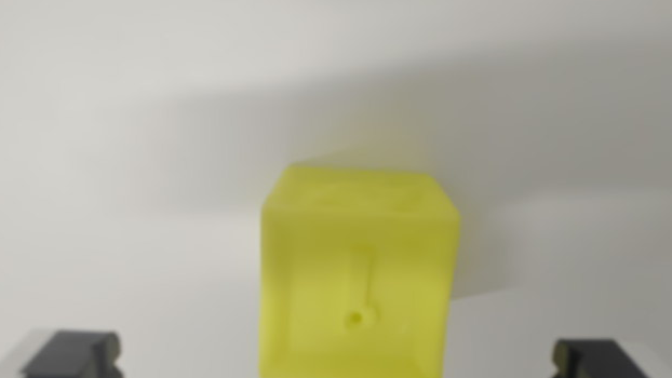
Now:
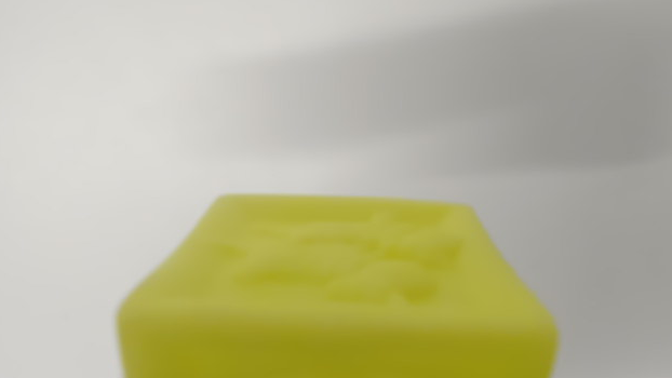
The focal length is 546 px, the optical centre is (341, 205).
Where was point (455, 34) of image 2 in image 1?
[506, 71]
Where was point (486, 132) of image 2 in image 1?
[541, 198]
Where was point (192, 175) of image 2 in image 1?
[155, 243]
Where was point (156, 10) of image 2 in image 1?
[107, 30]
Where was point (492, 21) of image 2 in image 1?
[556, 56]
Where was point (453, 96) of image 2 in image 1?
[499, 152]
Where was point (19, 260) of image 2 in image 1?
out of view
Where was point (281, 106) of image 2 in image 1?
[273, 159]
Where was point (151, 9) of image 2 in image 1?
[101, 28]
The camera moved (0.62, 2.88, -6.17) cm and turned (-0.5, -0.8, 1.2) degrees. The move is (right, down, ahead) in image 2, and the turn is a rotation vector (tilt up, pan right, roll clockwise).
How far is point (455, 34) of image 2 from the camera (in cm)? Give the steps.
Match in image 1: (506, 71)
Lens distortion: small
Corrected for the turn = (506, 71) rotated by (0.5, 0.8, -1.2) degrees = (512, 62)
Disparity in x = 512 − 455 = 57 px
Pixels from centre = 512 − 341 = 171 px
Depth = (focal length × move right − pixels from centre × move ahead) / disparity = (546 × 0.62 − 171 × (-6.17)) / 57 = (338.52 − (-1055.07)) / 57 = 1393.59 / 57 = 24.4 cm
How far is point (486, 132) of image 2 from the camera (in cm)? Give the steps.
Match in image 1: (541, 198)
Lens distortion: small
Corrected for the turn = (541, 198) rotated by (0.5, 0.8, -1.2) degrees = (549, 189)
Disparity in x = 549 − 486 = 63 px
Pixels from centre = 549 − 341 = 208 px
Depth = (focal length × move right − pixels from centre × move ahead) / disparity = (546 × 0.62 − 208 × (-6.17)) / 63 = (338.52 − (-1283.36)) / 63 = 1621.88 / 63 = 25.7 cm
